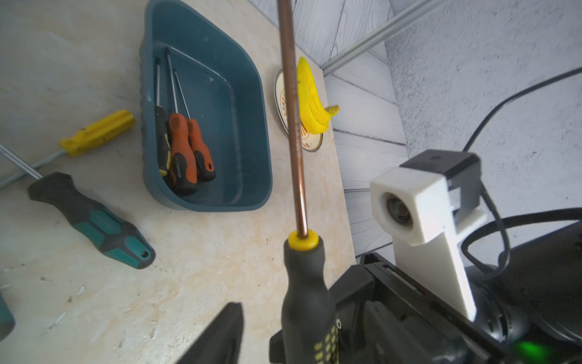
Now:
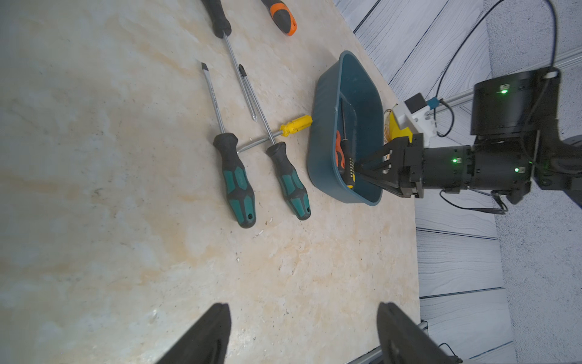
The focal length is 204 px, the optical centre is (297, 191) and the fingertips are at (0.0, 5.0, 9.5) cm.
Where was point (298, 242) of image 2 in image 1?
[154, 291]
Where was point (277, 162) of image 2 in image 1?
[58, 206]
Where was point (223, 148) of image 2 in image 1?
out of view
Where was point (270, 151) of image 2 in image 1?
[37, 193]
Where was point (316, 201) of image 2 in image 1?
[180, 224]
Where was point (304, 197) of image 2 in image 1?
[126, 242]
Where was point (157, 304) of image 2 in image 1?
out of view
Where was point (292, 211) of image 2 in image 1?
[121, 262]
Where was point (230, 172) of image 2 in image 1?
out of view
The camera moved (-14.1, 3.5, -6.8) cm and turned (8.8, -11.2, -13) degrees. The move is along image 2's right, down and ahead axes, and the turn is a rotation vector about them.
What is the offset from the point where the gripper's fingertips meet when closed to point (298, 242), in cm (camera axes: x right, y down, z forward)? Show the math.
Match in image 1: (154, 291)
Lens distortion: small
Without the rotation = (154, 291) rotated by (-8.8, 11.2, 13) degrees = (178, 288)
Shift in x = 178 − 298 = -120 px
Pixels from centre = 178 − 297 = -119 px
Depth = (focal length × move right − pixels from centre × move ahead) / shift = (204 × (-14.1) − (-119) × (-6.8)) / (-120) = (-2876.4 − 809.2) / (-120) = -3685.6 / (-120) = 30.7 cm
Right of the camera ≈ 0.2 cm
Down from the camera ≈ 7.1 cm
From the fingertips = (right, down, depth) − fingertips = (0.2, 7.1, 30.7) − (0.0, 5.0, 9.5) = (0.2, 2.1, 21.2) cm
Would the fingertips close on that exact spot? no
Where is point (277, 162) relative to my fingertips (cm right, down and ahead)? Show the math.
Match in image 1: (58, 206)
Lens distortion: small
Without the rotation = (58, 206) rotated by (-8.8, 11.2, 13) degrees = (134, 191)
Shift in x = 134 − 277 = -143 px
Pixels from centre = 134 − 297 = -163 px
Depth = (focal length × move right − pixels from centre × move ahead) / shift = (204 × (-14.1) − (-163) × (-6.8)) / (-143) = (-2876.4 − 1108.4) / (-143) = -3984.8 / (-143) = 27.9 cm
Right of the camera ≈ -2.7 cm
Down from the camera ≈ -3.8 cm
From the fingertips = (right, down, depth) − fingertips = (-2.7, -3.8, 27.9) − (0.0, 5.0, 9.5) = (-2.7, -8.8, 18.4) cm
Would the fingertips close on that exact spot? no
